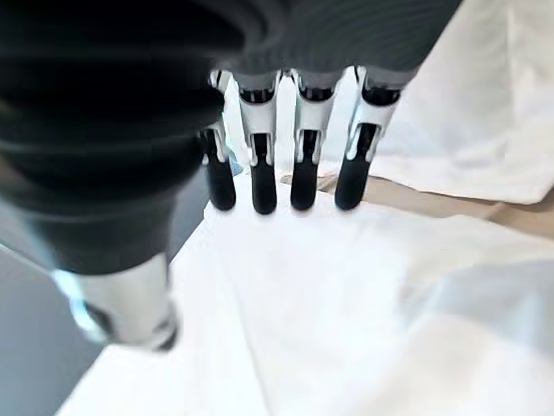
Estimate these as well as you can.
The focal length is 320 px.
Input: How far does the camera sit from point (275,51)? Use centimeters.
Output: 7.9cm.
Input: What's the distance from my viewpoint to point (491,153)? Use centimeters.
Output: 34.8cm.
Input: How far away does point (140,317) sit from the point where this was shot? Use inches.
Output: 3.7in.
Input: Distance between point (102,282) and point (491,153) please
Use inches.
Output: 15.3in.
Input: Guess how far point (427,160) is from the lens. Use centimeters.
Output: 41.6cm.
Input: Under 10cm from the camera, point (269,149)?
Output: No.
